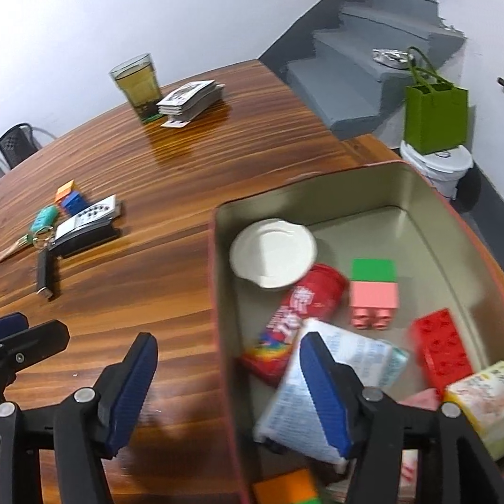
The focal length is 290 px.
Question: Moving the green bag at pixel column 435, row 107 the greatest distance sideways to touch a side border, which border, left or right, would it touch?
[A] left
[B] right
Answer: A

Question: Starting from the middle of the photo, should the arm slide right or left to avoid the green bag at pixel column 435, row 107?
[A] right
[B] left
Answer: B

